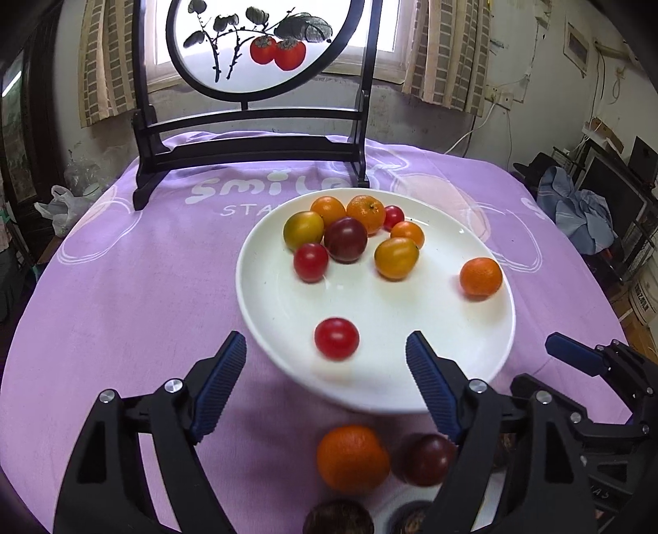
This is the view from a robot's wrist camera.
When you look at this photo, can you tell me which of the two, the spot at (286, 84) or the white plate at (473, 366), is positioned farther away from the camera that took it?
The spot at (286, 84) lies farther out.

When you look at this photo, can you tell me which of the two, the spot at (428, 334) or the red cherry tomato at (336, 338), is positioned farther away from the camera that took it?
The spot at (428, 334) lies farther out.

When you look at this photo, can you tell me which of the two, the spot at (527, 195) or the spot at (363, 345), is positioned farther away from the camera that took it?
The spot at (527, 195) lies farther out.

